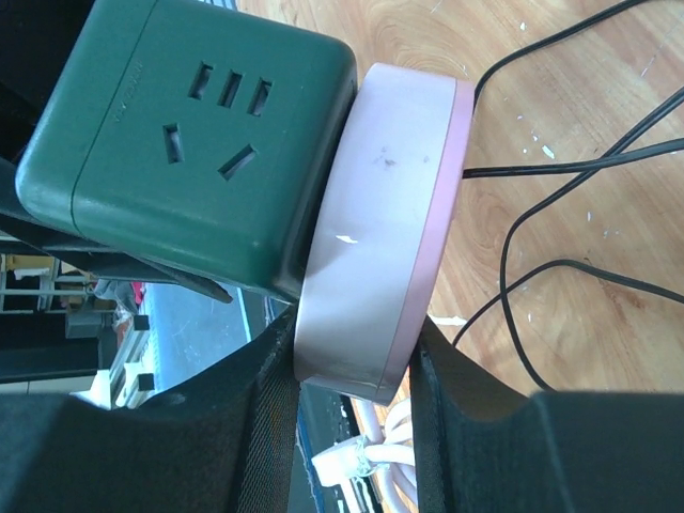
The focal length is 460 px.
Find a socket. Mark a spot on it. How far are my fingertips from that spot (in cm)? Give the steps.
Where the fingertips would meet: at (359, 314), depth ≈ 14.9 cm
Socket: at (175, 166), depth ≈ 8.8 cm
Forward = object depth - fingertip depth = 8.8 - 14.9 = -6.1 cm
Right of the fingertips ≈ -3.3 cm
Down from the fingertips ≈ -3.6 cm
Straight-line distance = √(forward² + right² + down²) = √((-6.1)² + (-3.3)² + (-3.6)²) = 7.8 cm
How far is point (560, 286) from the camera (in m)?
0.209
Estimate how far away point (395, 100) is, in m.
0.101
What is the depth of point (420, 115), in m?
0.099
